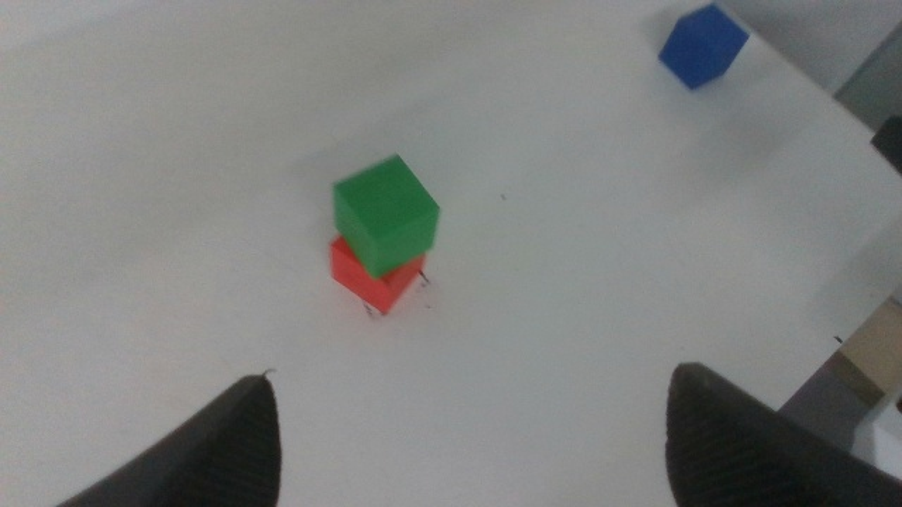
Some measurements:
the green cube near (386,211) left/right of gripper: left
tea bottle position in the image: Not in view
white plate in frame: 0
